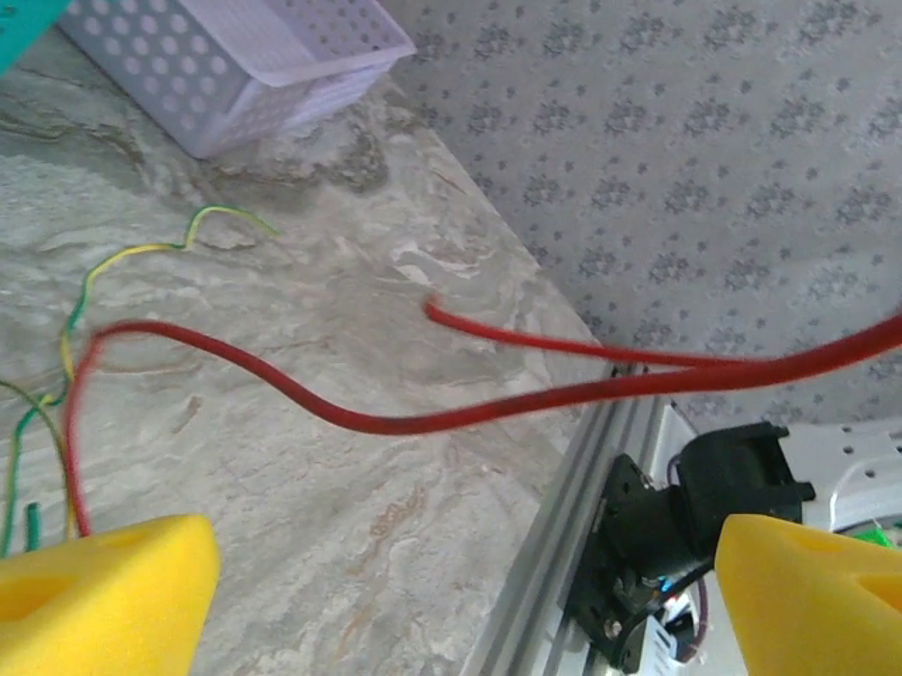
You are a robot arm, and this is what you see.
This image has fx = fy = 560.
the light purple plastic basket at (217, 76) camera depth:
31.3 centimeters
